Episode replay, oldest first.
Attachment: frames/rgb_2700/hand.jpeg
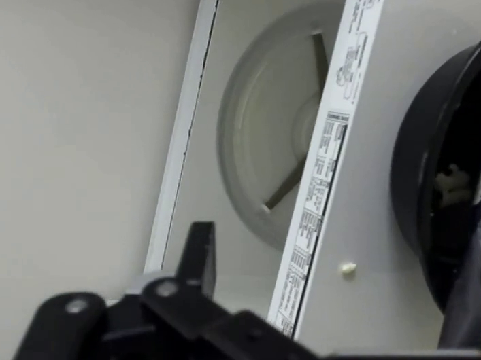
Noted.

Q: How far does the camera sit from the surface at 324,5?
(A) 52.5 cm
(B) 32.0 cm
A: (A)
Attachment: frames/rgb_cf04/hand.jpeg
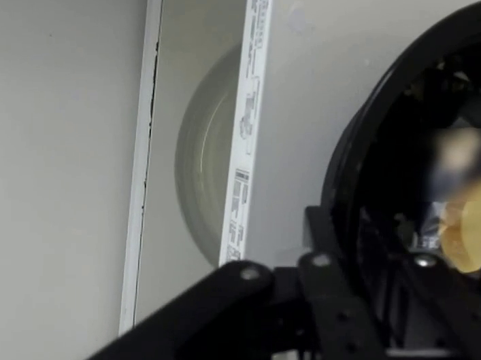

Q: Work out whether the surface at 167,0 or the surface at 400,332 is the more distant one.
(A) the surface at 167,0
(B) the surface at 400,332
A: (A)
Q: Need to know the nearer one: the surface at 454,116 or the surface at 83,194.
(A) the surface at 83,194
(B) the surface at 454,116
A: (B)
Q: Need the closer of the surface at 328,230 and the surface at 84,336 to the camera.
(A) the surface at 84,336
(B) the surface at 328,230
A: (B)
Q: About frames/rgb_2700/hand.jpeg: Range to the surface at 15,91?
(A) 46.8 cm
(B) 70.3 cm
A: (A)
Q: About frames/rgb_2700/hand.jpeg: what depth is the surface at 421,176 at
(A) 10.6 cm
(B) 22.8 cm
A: (B)
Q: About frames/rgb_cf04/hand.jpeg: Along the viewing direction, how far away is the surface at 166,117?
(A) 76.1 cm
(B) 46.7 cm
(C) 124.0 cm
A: (B)
